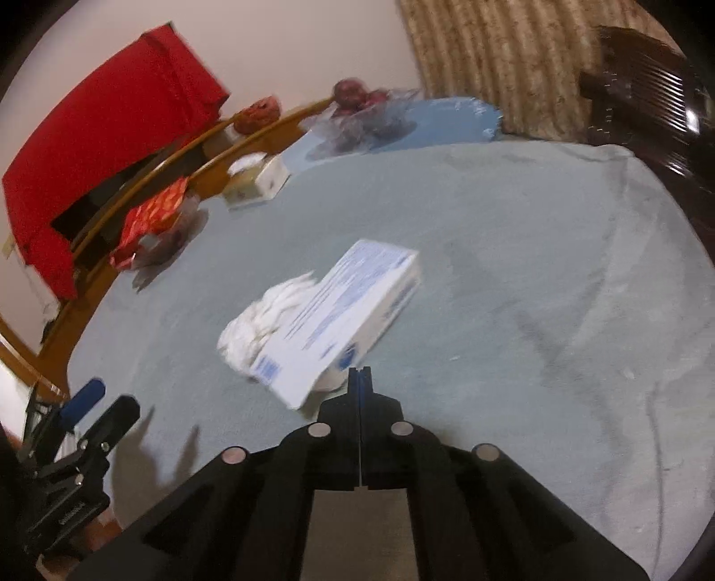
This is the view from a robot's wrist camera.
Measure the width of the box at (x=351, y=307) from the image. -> Around 0.055 meters
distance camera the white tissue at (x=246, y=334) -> Around 0.193 meters
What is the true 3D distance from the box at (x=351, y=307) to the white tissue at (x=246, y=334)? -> Around 0.084 meters
